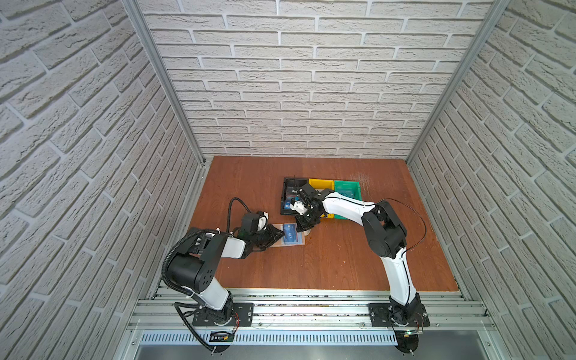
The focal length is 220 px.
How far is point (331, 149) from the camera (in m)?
1.239
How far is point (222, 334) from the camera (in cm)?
73.7
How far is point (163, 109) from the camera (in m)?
0.920
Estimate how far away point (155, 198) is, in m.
0.863
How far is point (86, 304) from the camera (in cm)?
57.7
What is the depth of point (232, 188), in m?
1.114
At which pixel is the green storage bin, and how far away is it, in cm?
(350, 188), 118.6 cm
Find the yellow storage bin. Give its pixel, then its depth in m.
(326, 184), 1.043 m
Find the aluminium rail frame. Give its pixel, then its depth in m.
(173, 308), 0.690 m
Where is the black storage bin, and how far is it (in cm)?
(291, 186), 109.6 cm
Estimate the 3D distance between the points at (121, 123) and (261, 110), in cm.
55.1
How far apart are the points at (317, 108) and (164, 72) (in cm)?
66.0
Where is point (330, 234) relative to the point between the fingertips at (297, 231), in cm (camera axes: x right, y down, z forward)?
14.6, 1.6, 0.7
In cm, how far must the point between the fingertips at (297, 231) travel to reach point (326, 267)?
19.3
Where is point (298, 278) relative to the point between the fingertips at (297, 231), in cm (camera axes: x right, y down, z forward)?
0.4, 15.7, -11.7
